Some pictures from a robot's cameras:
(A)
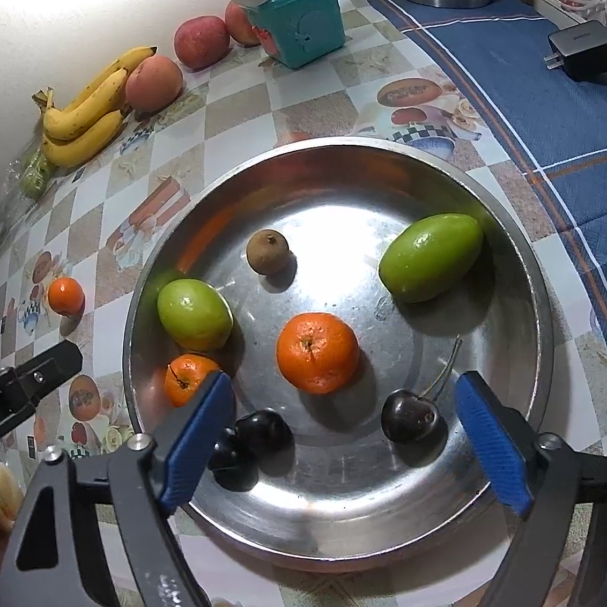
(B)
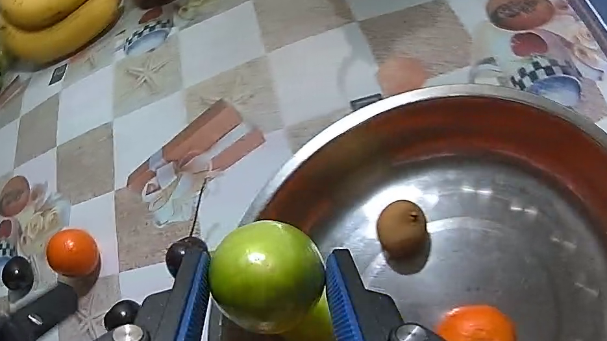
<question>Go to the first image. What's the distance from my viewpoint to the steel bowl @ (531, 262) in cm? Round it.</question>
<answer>14</answer>
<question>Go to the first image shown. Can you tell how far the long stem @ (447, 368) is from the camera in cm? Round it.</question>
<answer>16</answer>
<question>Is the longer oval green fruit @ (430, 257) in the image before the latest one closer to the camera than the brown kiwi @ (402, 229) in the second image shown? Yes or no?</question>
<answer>yes</answer>
